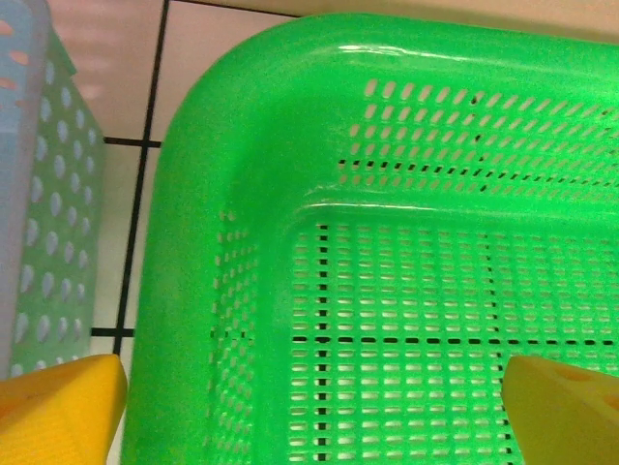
<question>What would it take, sideways and vertically, for the arm to point at the white perforated plastic basket at 50,135?
A) right by 3.6 inches, then up by 1.8 inches B) right by 3.6 inches, then down by 1.8 inches C) left by 3.6 inches, then up by 1.8 inches D) left by 3.6 inches, then down by 1.8 inches</question>
<answer>C)</answer>
<question>Could you tell me how far to the left or right the green basket at 385,202 is from the fingers?
A) left by 1.6 inches B) right by 1.6 inches</question>
<answer>B)</answer>
<question>how far ahead along the gripper direction is the white perforated plastic basket at 50,135
A) 2.5 inches B) 1.2 inches</question>
<answer>A)</answer>
<question>Looking down the gripper's axis, how far ahead of the tips is the green basket at 385,202?
A) 1.3 inches B) 9.8 inches C) 2.6 inches D) 5.0 inches</question>
<answer>D)</answer>
